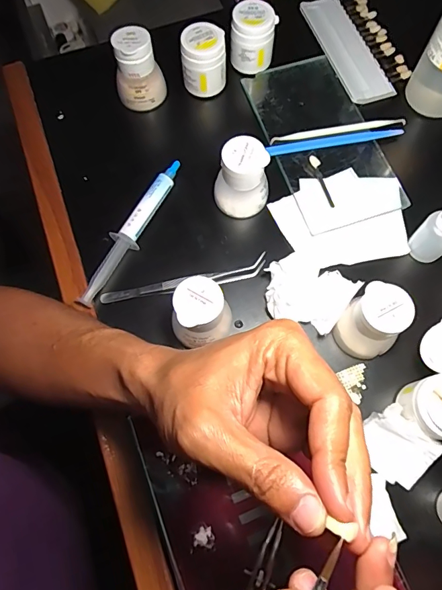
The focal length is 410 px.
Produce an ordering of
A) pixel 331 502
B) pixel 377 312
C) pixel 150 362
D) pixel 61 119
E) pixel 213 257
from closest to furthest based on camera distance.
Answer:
pixel 331 502
pixel 150 362
pixel 377 312
pixel 213 257
pixel 61 119

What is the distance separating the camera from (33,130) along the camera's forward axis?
1.335ft

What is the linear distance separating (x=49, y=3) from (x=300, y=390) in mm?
1033

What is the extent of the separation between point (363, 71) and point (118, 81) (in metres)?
0.26

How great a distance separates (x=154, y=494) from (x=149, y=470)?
0.02 meters

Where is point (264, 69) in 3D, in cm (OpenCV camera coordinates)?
(4.7, -24.1, 44.3)

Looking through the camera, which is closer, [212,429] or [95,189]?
[212,429]

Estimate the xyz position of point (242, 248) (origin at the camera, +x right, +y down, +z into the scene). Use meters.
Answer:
(0.020, -0.043, 0.383)

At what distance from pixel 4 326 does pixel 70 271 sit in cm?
8.7

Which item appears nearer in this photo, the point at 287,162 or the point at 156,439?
the point at 156,439

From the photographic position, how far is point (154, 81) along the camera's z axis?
0.41 meters

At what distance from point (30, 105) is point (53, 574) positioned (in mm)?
465

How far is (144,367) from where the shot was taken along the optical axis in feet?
0.77

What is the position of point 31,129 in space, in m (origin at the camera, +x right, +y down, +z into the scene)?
(-0.187, -0.163, 0.408)

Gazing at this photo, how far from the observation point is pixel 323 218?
38.6cm

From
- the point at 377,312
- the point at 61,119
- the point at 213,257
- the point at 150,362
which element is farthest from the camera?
the point at 61,119

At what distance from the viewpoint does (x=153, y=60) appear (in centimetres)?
39.6

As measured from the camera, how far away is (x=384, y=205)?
38.9cm

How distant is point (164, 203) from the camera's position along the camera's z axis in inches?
15.55

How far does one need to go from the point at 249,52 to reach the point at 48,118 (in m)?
0.22

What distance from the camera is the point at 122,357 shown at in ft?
0.81

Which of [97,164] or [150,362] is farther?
[97,164]

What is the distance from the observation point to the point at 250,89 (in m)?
0.45
